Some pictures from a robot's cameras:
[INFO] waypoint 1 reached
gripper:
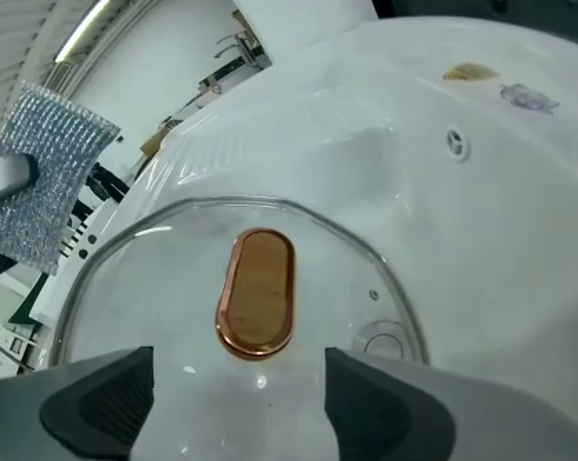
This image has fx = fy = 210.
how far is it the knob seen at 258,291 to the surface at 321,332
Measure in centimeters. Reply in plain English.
About 14.1 centimeters apart.

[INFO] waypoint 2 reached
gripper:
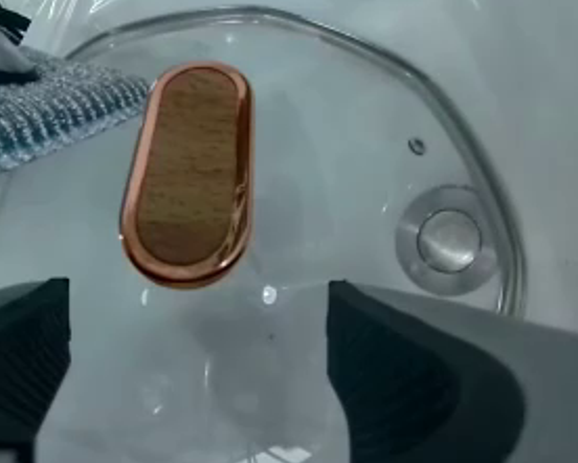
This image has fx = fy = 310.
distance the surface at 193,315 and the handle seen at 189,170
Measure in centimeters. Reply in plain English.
approx 17.7 centimeters

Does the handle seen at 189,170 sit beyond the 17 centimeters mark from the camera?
no

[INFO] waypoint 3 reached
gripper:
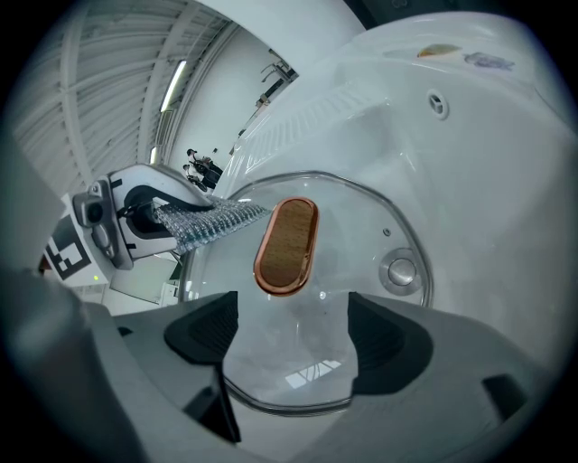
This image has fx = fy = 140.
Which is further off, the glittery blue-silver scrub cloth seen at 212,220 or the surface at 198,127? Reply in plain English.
It would be the surface at 198,127.

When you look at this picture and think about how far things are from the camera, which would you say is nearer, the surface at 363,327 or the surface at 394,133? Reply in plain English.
the surface at 363,327

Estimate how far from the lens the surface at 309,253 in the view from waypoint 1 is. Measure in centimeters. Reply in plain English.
The depth is 25.4 centimeters.

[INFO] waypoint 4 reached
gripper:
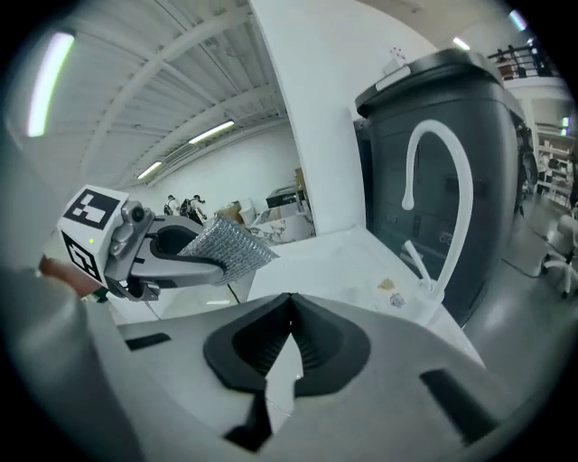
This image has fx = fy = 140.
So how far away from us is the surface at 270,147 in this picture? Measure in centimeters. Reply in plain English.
Somewhere near 363.7 centimeters.

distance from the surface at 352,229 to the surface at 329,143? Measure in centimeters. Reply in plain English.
Roughly 38.4 centimeters in a straight line.

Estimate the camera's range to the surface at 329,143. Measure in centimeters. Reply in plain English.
The camera is 48.6 centimeters from the surface at 329,143.

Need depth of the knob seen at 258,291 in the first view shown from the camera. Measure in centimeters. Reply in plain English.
Estimated at 9.4 centimeters.

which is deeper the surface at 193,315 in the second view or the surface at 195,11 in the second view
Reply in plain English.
Looks like the surface at 193,315 in the second view.

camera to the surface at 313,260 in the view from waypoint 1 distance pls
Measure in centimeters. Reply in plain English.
Close to 24.9 centimeters.

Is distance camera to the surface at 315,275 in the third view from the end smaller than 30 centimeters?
yes

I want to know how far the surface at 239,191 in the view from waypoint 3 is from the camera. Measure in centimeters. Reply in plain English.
21.1 centimeters, roughly.

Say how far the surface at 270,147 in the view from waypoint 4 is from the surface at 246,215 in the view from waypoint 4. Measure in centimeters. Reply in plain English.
Just about 212.8 centimeters.

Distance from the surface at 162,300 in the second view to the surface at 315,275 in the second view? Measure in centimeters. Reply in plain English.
Roughly 12.0 centimeters in a straight line.

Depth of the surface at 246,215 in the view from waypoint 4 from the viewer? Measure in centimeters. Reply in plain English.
I'd say 393.2 centimeters.

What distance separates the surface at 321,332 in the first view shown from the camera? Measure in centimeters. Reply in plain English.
It's 20.3 centimeters away.

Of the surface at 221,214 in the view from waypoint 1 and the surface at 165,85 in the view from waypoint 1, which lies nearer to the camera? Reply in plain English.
The surface at 221,214 in the view from waypoint 1.

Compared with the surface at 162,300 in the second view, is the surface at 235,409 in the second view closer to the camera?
yes

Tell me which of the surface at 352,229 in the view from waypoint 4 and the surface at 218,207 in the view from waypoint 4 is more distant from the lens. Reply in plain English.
The surface at 218,207 in the view from waypoint 4 is the more distant one.

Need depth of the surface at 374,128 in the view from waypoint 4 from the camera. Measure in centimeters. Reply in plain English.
Looks like 42.2 centimeters.

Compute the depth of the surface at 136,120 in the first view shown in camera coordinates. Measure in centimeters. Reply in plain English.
Somewhere near 313.5 centimeters.

